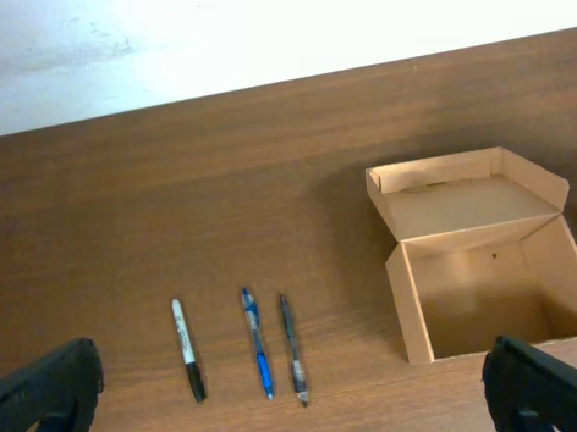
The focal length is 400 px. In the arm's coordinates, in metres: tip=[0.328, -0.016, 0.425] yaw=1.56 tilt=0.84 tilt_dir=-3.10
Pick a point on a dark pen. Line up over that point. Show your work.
Dark pen: at (296, 369)
Spot straight below the gripper: (317, 372)
Gap right in the image ≈ -0.027 m
Gap up in the image ≈ 0.004 m
Image right, in the arm's axes = (cos(yaw), sin(yaw)) = (cos(1.56), sin(1.56)) = (0.011, 1.000)
Image up, in the arm's axes = (-sin(yaw), cos(yaw)) = (-1.000, 0.011)
Move = gap right × image right + gap up × image up = -0.027 × (0.011, 1.000) + 0.004 × (-1.000, 0.011) = (-0.004, -0.027) m
Goal = tip + move = (0.328, -0.016) + (-0.004, -0.027) = (0.324, -0.043) m
Length of the move = √((-0.004)² + (-0.027)²) = 0.027 m
Lined up before the move (within 0.02 m)? 0.027 ≥ 0.02, so no
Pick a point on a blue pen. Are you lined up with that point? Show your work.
Blue pen: at (251, 308)
Spot straight below the gripper: (317, 372)
Gap right in the image ≈ -0.088 m
Gap up in the image ≈ 0.080 m
Image right, in the arm's axes = (cos(yaw), sin(yaw)) = (cos(1.56), sin(1.56)) = (0.011, 1.000)
Image up, in the arm's axes = (-sin(yaw), cos(yaw)) = (-1.000, 0.011)
Move = gap right × image right + gap up × image up = -0.088 × (0.011, 1.000) + 0.080 × (-1.000, 0.011) = (-0.081, -0.087) m
Goal = tip + move = (0.328, -0.016) + (-0.081, -0.087) = (0.247, -0.103) m
Length of the move = √((-0.081)² + (-0.087)²) = 0.119 m
Lined up (within 0.02 m)? 0.119 ≥ 0.02, so no
